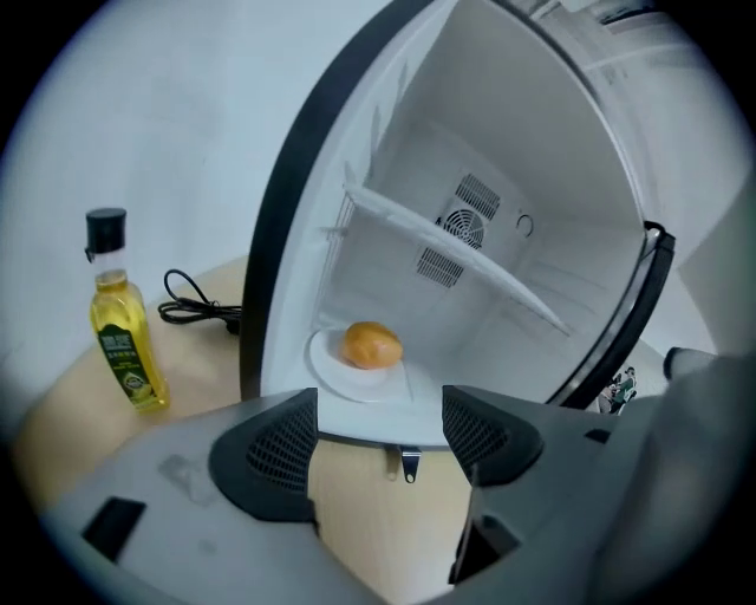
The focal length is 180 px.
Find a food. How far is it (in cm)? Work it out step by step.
Location: (371, 345)
Edges: (341, 345), (401, 345)
Apparent span = 401 - 341 = 60 px
Real span ≈ 8.5 cm
Distance = focal length × real span / apparent span = 180 × 8.5 / 60 = 25.5 cm
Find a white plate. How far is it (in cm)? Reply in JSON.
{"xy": [384, 385], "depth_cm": 24.9}
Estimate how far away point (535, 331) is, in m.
0.24
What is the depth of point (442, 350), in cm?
36.9
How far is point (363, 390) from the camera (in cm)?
22.3
